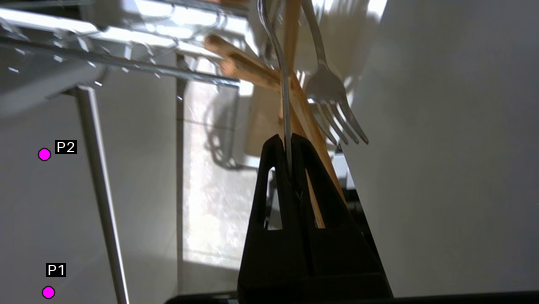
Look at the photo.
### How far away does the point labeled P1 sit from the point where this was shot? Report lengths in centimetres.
39 cm or so.

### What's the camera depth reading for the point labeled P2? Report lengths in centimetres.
I'd say 34 cm.

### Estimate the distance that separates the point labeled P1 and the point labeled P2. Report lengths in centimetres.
I'd say 21 cm.

